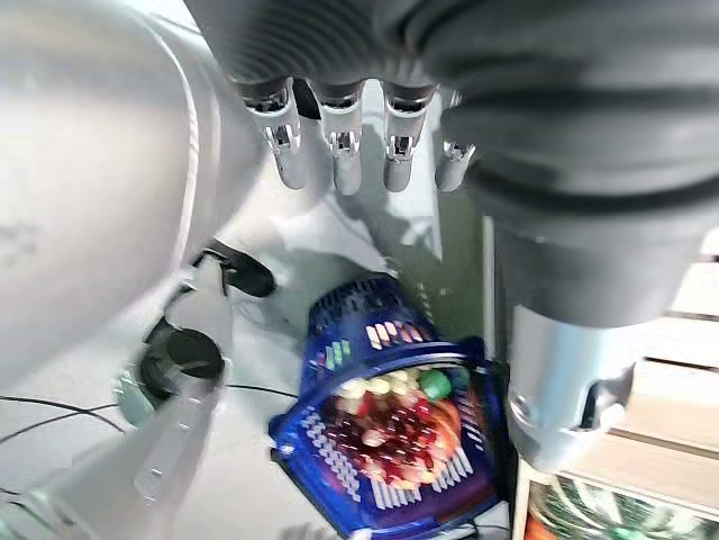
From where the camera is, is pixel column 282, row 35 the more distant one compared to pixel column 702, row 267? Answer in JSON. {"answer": false}
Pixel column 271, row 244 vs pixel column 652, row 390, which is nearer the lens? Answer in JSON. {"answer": "pixel column 652, row 390"}
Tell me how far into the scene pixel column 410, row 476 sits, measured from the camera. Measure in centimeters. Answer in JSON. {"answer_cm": 64.0}
